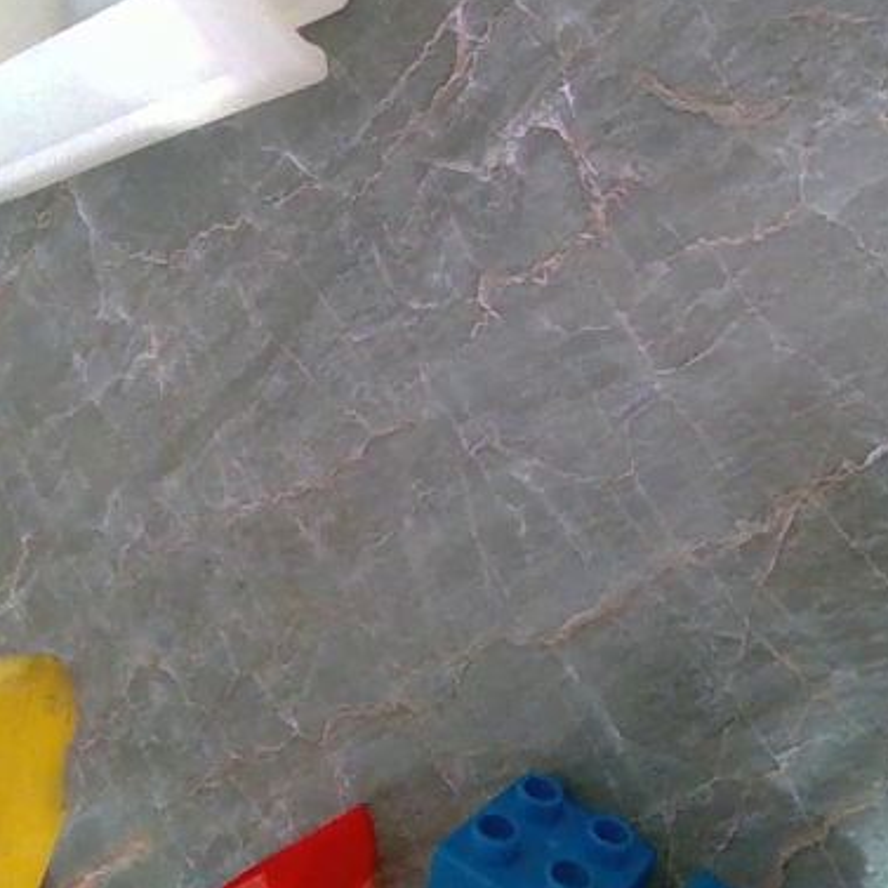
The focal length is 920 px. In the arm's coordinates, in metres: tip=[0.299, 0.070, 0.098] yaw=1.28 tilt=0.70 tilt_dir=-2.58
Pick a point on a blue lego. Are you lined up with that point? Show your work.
Blue lego: pixel (533, 863)
Going straight down, the gripper lands at: (788, 548)
Offset right in the image ≈ -0.040 m
Offset up in the image ≈ -0.059 m
Image right, in the arm's axes = (cos(yaw), sin(yaw)) = (cos(1.28), sin(1.28)) = (0.287, 0.958)
Image up, in the arm's axes = (-sin(yaw), cos(yaw)) = (-0.958, 0.287)
Move = offset right × image right + offset up × image up = -0.040 × (0.287, 0.958) + (-0.059) × (-0.958, 0.287) = (0.045, -0.055) m
New position = tip + move = (0.299, 0.070) + (0.045, -0.055) = (0.344, 0.015) m
Distance to move = √(0.045² + (-0.055)²) = 0.071 m
Lined up (within 0.02 m)? 0.071 ≥ 0.02, so no
